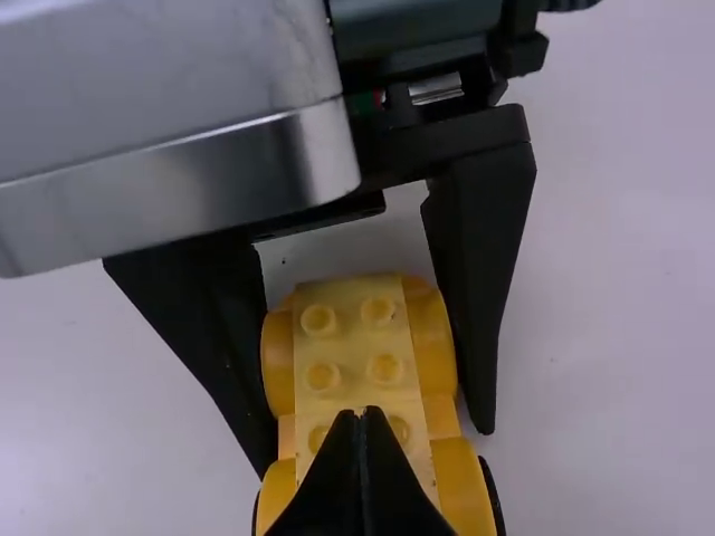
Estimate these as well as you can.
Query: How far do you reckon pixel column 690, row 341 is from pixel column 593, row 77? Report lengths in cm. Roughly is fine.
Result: roughly 14 cm
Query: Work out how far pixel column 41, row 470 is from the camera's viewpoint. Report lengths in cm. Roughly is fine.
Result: roughly 15 cm
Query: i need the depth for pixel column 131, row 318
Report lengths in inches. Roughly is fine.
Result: roughly 7 in
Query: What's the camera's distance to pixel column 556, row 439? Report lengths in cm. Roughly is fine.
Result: roughly 13 cm
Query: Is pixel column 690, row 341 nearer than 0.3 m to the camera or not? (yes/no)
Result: yes
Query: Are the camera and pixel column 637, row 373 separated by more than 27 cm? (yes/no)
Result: no
